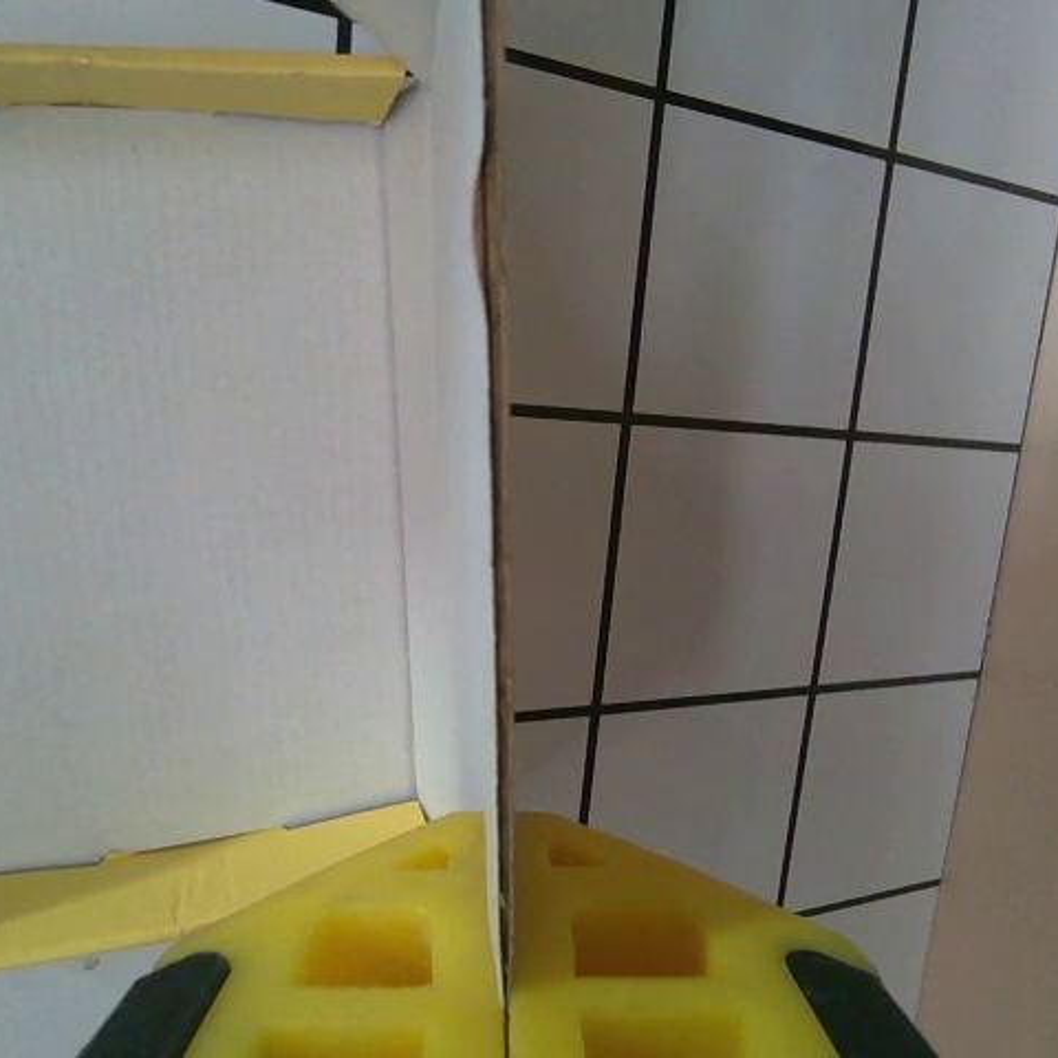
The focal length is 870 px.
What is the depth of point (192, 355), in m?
0.225
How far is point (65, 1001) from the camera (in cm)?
24.3
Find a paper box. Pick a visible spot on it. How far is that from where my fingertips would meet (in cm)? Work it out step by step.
Where the fingertips would meet: pixel (499, 859), depth ≈ 9.3 cm
Paper box: pixel (139, 419), depth ≈ 22.3 cm
Forward = object depth − fingertip depth = 22.3 − 9.3 = 13.0 cm
Right of the fingertips ≈ -8.9 cm
Down from the fingertips ≈ -6.5 cm
Straight-line distance = √(forward² + right² + down²) = √(13.0² + (-8.9)² + (-6.5)²) = 17.0 cm
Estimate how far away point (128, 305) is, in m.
0.217
